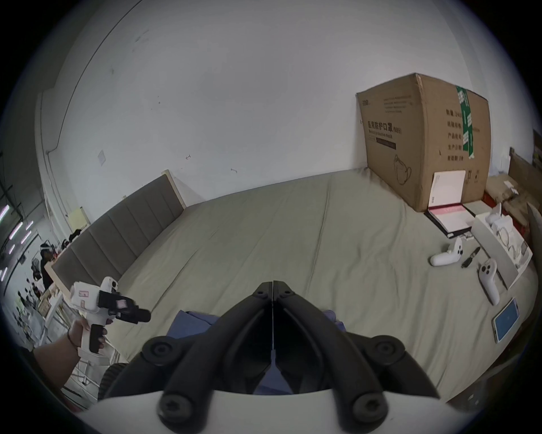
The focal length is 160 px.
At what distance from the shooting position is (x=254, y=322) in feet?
0.211

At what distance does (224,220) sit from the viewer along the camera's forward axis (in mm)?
825

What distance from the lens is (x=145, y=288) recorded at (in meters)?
0.508

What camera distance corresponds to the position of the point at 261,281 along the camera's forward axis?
0.422m

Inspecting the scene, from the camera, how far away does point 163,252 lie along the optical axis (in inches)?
28.57

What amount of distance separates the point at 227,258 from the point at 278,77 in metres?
1.033

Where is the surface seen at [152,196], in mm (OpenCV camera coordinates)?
(-883, -156, 981)

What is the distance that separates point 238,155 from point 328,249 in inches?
34.89

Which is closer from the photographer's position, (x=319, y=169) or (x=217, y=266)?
(x=217, y=266)

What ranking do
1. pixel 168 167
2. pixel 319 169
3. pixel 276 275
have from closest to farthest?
pixel 276 275
pixel 319 169
pixel 168 167

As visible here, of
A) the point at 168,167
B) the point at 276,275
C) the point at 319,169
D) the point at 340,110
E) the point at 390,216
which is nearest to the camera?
the point at 276,275

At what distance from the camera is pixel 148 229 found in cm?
90.9

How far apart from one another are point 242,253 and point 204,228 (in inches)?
14.88

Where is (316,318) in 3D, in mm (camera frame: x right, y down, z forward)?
(21, 46, 62)

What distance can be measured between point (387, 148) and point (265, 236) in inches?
27.68

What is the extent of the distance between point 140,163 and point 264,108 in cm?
128.2

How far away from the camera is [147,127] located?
97.5 cm

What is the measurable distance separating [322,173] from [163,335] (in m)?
1.144

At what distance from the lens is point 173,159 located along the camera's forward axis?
1.120 m

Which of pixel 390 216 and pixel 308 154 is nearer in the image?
pixel 390 216

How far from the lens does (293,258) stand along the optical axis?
46.4 centimetres

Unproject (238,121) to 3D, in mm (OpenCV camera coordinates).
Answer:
(-212, -625, 925)

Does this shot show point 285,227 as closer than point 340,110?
Yes
